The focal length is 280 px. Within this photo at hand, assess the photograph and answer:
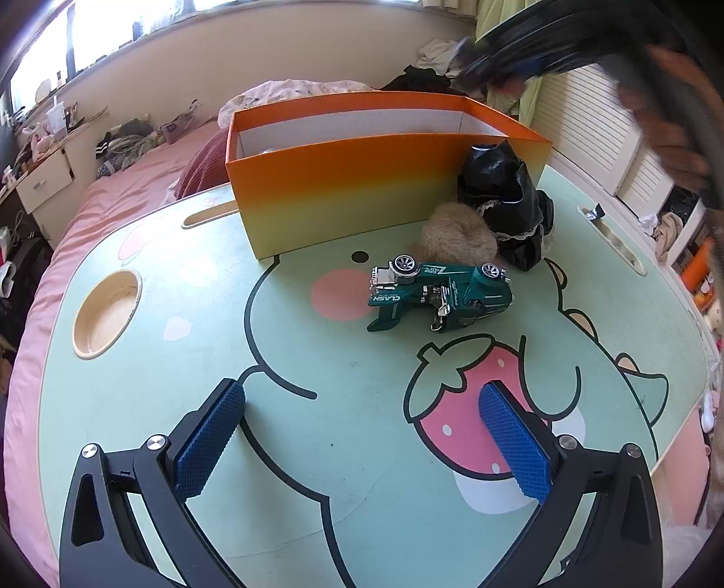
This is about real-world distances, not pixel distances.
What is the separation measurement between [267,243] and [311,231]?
0.027m

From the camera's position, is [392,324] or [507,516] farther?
[392,324]

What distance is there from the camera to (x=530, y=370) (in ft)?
0.389

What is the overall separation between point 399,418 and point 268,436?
0.054m

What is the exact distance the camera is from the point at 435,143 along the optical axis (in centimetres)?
13.5

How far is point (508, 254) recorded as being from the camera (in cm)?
15.9

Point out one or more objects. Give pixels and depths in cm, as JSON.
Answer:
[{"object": "teal-green toy car", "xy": [441, 294], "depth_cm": 11.9}, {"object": "mint table", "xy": [317, 452], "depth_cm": 9.6}, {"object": "tan fluffy ball", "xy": [457, 237], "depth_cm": 13.3}, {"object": "orange box", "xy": [362, 181], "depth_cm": 14.3}]

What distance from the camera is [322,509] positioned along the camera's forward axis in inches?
3.23

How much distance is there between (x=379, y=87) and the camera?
3.465ft

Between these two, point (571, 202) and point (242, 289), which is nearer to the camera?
point (242, 289)

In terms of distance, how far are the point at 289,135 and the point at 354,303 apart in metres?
0.176

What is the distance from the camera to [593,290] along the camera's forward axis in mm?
155

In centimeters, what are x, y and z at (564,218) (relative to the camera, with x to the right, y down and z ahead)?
(20.3, -8.5, 21.3)

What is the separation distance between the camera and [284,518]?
0.079m

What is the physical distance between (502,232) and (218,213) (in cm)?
20.6

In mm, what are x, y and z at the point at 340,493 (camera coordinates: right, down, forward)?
(-7, 71, 87)

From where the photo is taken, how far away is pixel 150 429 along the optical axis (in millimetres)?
93
